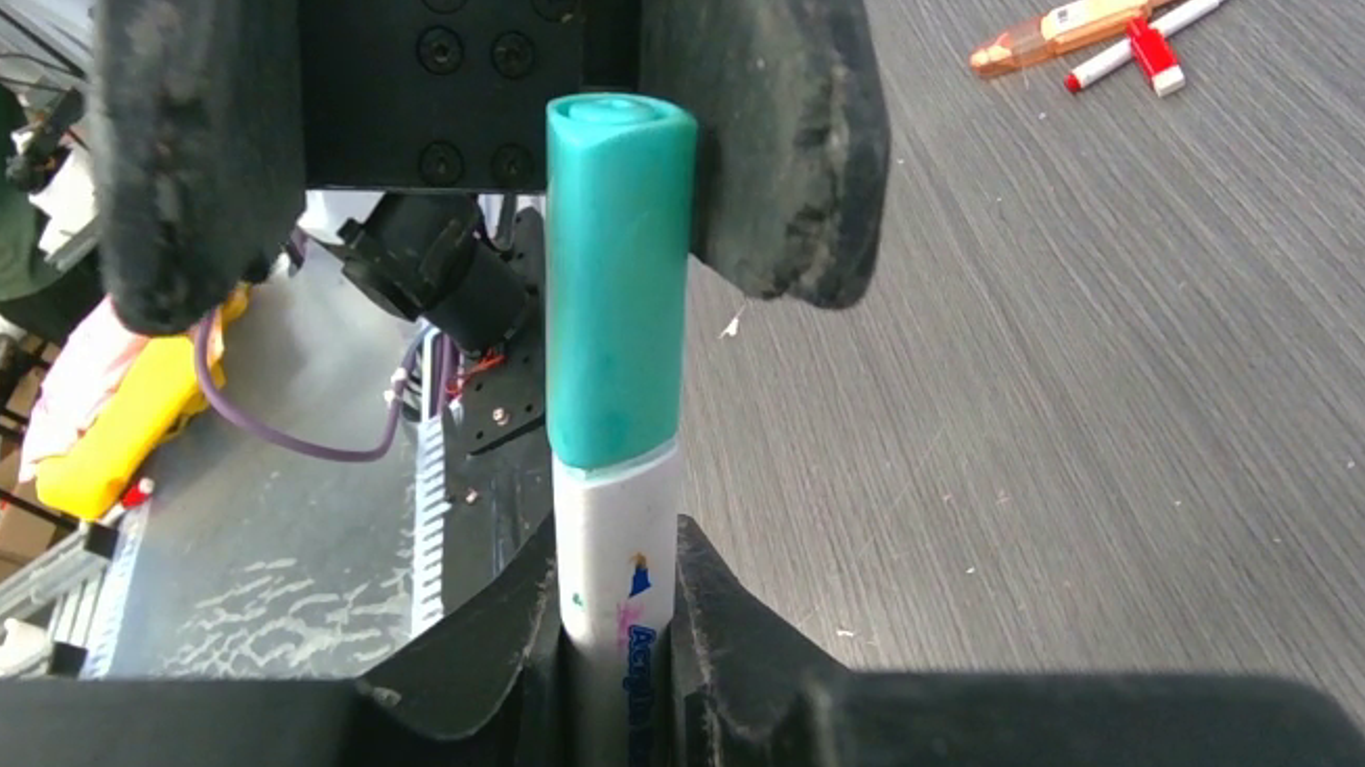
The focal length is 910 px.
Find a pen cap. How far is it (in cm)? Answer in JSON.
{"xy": [617, 136], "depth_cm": 6.4}
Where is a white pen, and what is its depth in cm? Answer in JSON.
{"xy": [1209, 1], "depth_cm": 41.7}
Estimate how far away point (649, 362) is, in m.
0.076
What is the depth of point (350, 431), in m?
0.678
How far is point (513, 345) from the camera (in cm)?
59.3
